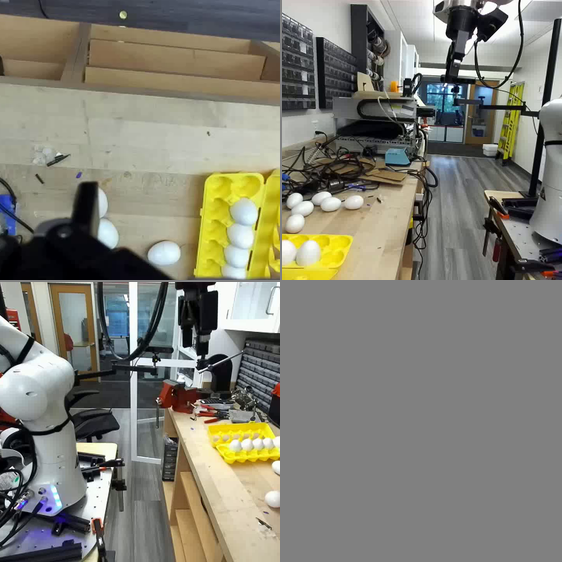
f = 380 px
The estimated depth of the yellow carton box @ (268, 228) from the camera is 702 millimetres.
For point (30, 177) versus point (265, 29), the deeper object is point (265, 29).
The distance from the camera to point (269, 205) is 687 millimetres.
